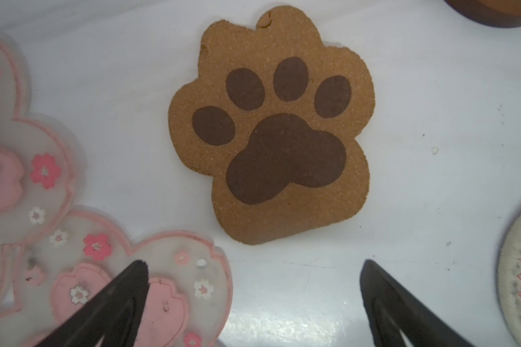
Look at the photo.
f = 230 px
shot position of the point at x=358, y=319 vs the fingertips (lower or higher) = lower
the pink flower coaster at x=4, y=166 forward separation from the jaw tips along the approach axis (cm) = 5.0
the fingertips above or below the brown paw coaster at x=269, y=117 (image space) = below
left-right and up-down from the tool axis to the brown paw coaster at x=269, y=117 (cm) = right 1.0 / up 4.3
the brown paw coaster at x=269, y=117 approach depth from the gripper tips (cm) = 6.3
